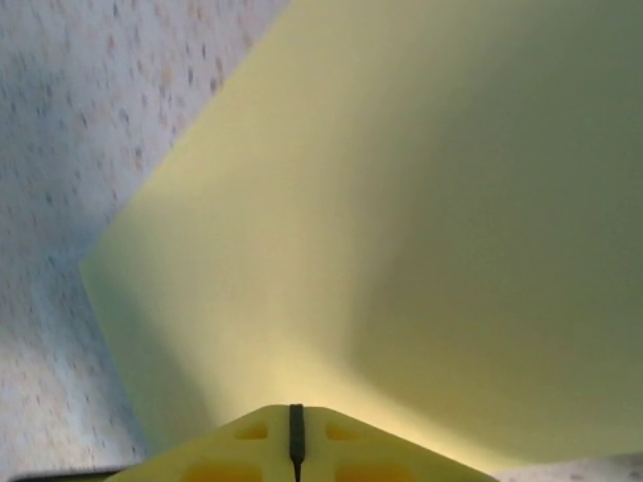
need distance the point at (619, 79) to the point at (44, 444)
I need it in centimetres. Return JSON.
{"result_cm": 29.6}
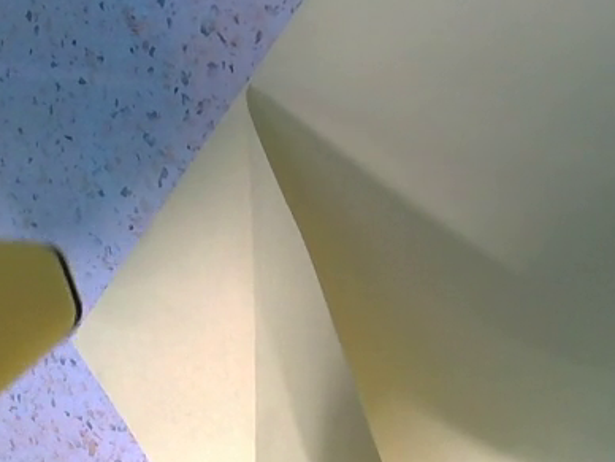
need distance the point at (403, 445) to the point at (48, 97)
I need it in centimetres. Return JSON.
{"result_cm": 12.3}
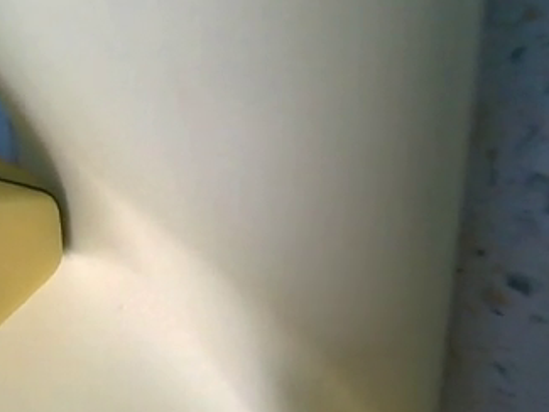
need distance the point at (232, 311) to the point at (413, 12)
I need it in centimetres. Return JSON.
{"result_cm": 5.2}
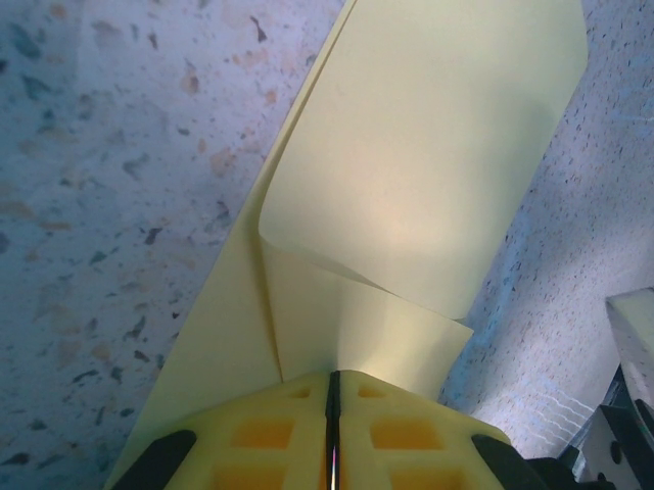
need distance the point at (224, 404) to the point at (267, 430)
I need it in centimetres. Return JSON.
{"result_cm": 0.9}
